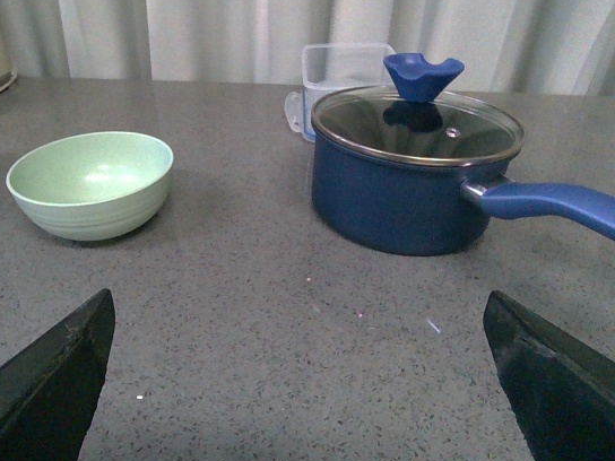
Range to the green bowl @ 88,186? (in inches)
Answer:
17.3
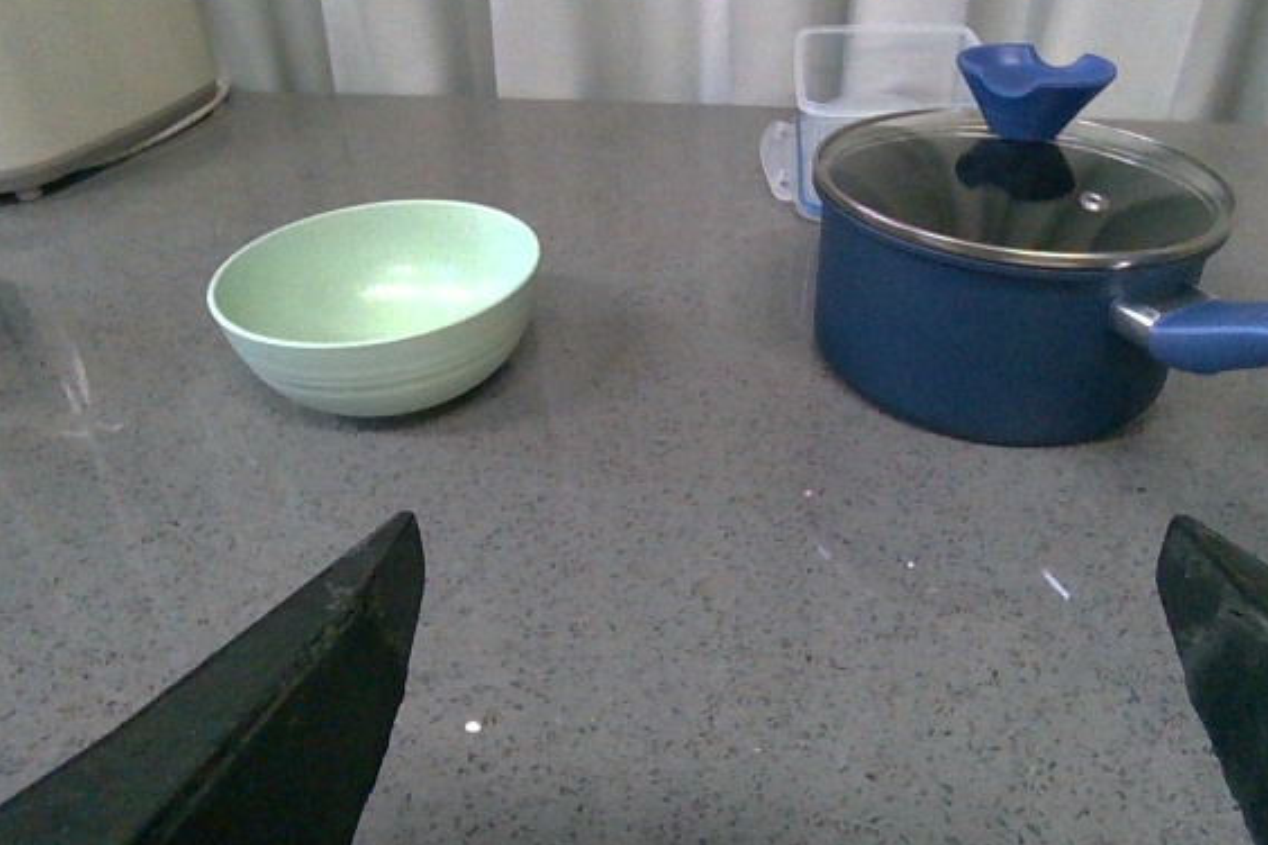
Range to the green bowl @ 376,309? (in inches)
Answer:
17.3
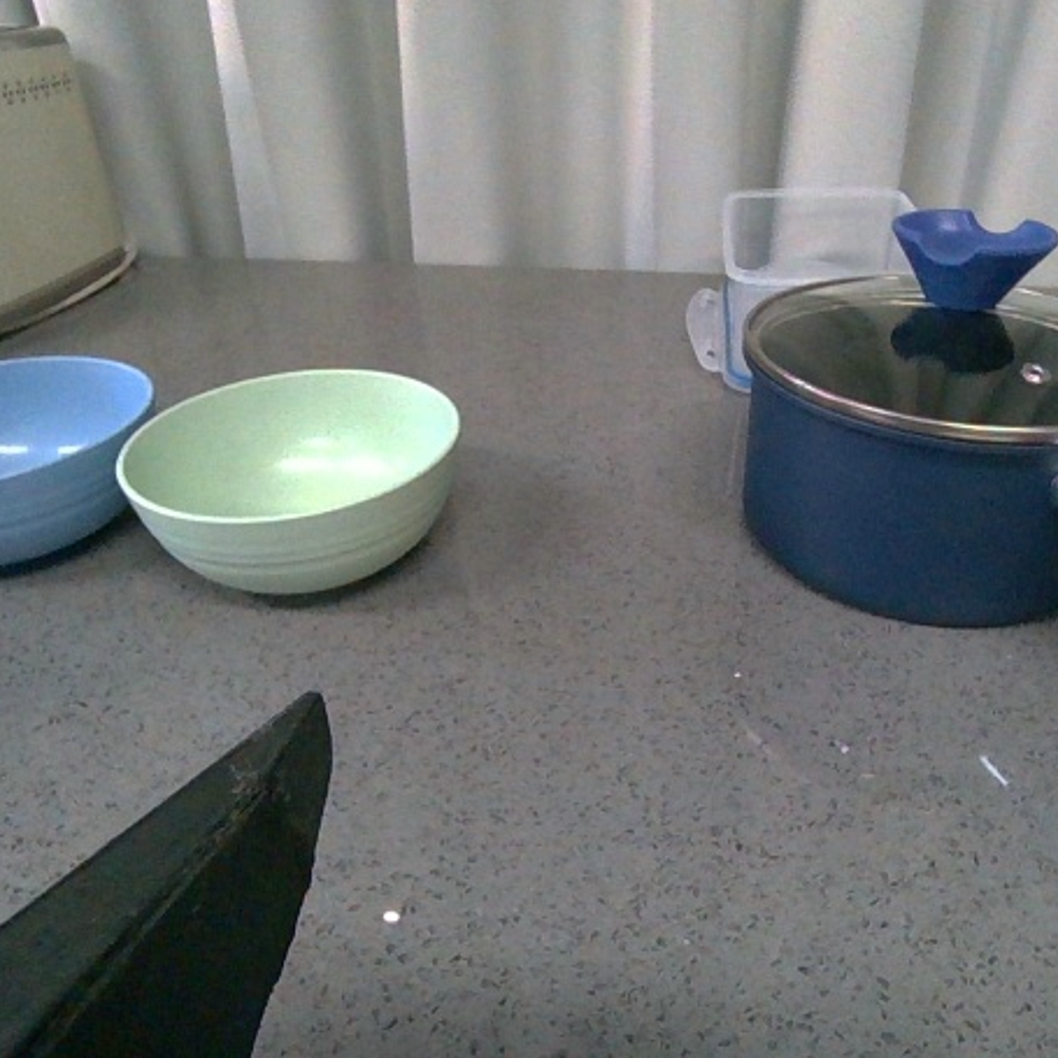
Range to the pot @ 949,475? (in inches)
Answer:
12.9
